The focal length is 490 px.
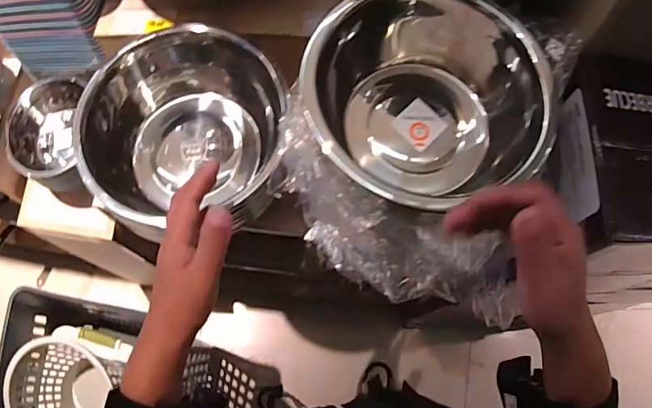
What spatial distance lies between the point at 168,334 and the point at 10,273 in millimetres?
1358

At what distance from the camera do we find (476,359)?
4.390 feet

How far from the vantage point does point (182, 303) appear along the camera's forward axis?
1.207 ft

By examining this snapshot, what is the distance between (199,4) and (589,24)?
0.474 meters

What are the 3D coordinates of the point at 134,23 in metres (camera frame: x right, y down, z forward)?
(-0.253, -0.236, 0.586)

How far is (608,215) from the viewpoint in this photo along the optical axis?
1.342ft

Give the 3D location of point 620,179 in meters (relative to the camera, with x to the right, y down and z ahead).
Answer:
(0.286, -0.017, 0.417)

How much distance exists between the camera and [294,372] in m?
1.333

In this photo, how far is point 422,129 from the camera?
0.506m

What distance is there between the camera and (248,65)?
0.563 metres

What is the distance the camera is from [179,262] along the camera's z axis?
0.375 metres

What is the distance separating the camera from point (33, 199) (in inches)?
29.77

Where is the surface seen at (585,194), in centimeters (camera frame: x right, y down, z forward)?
(25.7, -0.4, 44.2)

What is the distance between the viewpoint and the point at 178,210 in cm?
39.6
